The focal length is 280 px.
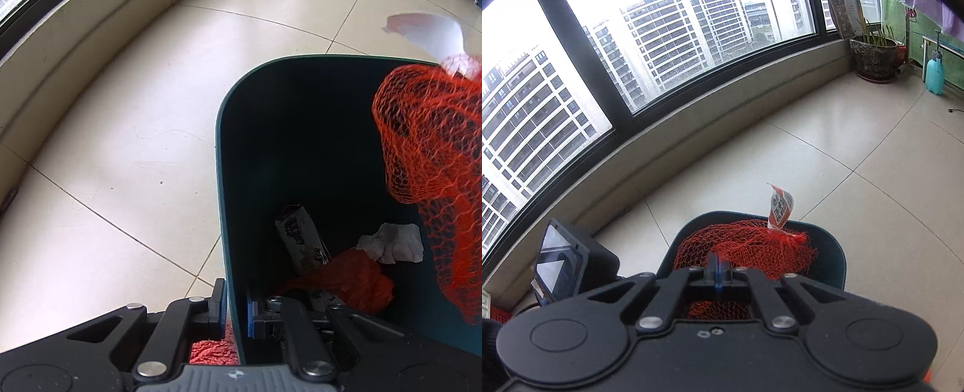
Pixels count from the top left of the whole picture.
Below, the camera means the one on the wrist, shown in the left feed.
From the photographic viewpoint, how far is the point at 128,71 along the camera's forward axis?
570mm

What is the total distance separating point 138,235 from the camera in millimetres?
415

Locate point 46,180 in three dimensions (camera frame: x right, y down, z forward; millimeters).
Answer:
(-387, -39, 469)

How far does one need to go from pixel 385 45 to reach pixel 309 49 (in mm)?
220

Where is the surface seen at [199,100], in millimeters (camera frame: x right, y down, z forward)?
(-78, -182, 514)

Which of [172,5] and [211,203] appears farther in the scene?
[172,5]

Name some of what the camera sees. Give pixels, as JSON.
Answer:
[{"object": "orange plastic bag", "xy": [348, 283]}, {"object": "red cloth", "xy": [211, 352]}, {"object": "dark green trash bin", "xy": [314, 58]}, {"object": "white label", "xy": [427, 34]}, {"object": "printed wrapper", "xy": [299, 238]}, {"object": "red mesh bag", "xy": [457, 193]}]

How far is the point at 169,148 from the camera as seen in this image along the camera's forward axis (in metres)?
0.474

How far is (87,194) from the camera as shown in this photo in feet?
1.473

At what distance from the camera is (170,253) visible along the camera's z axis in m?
0.402

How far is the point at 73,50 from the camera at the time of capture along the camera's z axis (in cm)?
49.0

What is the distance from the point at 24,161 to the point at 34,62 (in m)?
0.216

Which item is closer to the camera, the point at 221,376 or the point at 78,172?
the point at 221,376

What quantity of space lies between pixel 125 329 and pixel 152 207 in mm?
372

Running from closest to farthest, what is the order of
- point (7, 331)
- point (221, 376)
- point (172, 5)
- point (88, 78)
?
point (221, 376) < point (7, 331) < point (88, 78) < point (172, 5)

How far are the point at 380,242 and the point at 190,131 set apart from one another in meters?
0.351

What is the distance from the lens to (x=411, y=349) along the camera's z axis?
0.198 ft

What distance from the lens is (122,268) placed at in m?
0.396
